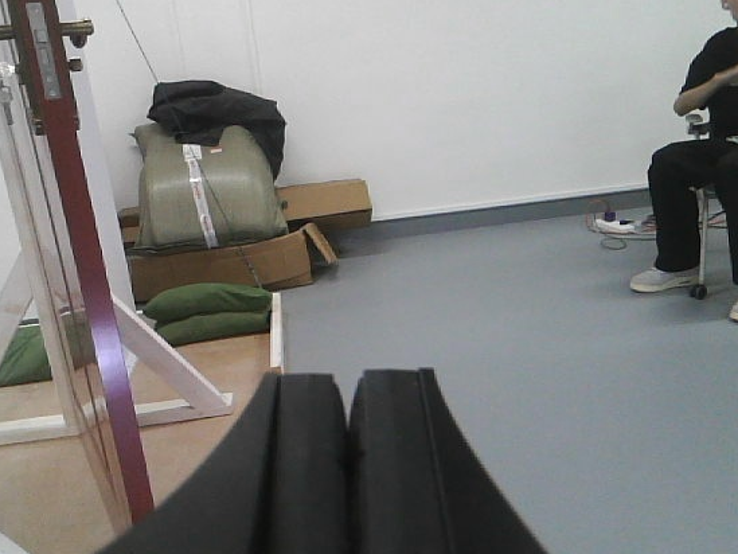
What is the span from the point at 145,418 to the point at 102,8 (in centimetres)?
206.3

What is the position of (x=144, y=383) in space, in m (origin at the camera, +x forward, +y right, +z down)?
(2.201, -0.744, 0.354)

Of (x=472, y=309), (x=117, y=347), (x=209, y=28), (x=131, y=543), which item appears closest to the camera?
(x=131, y=543)

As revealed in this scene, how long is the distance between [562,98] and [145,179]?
2133 mm

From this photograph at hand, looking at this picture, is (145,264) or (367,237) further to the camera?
(367,237)

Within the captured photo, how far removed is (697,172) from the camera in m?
2.385

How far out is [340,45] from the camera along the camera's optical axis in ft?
10.562

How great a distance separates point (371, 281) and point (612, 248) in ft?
3.724

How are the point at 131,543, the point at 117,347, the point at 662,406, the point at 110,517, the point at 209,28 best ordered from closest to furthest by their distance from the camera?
the point at 131,543
the point at 117,347
the point at 110,517
the point at 662,406
the point at 209,28

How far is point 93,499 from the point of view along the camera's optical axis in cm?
165.3

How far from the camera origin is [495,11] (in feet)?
10.715

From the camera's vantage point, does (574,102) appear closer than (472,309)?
No

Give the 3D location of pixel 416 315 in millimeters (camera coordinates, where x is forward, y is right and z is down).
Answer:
(2580, 182, 148)

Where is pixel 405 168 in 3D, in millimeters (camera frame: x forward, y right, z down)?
(3476, 191, -571)

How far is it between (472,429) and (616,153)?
2.335 m

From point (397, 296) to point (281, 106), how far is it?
1195 millimetres

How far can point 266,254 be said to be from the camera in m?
2.891

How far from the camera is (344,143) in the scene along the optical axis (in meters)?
3.385

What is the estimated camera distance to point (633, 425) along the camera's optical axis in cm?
178.8

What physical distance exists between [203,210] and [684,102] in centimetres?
194.0

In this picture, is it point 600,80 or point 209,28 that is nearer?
point 209,28

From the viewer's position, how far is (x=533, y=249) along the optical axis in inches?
126.16

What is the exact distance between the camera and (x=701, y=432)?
1.737 m
